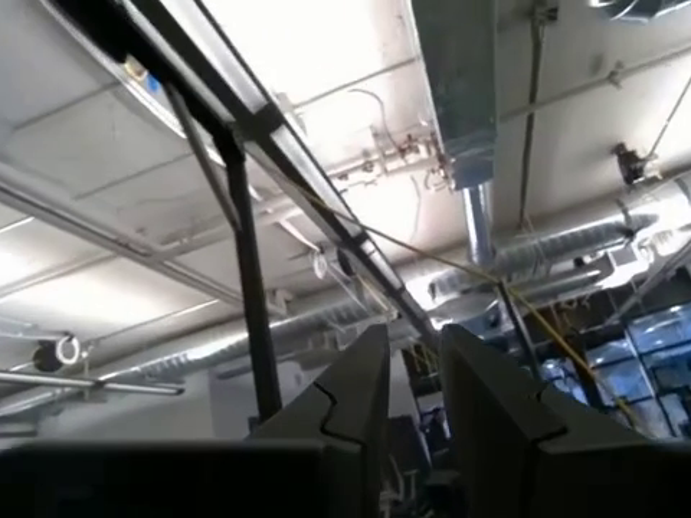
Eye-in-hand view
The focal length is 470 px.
- Euclidean the point at (245,92)–the point at (340,377) (cm): 161
- the point at (324,140) distance from viewpoint (cm): 300
- foreground pick, the point at (498,239) vs the point at (340,377): point at (340,377)
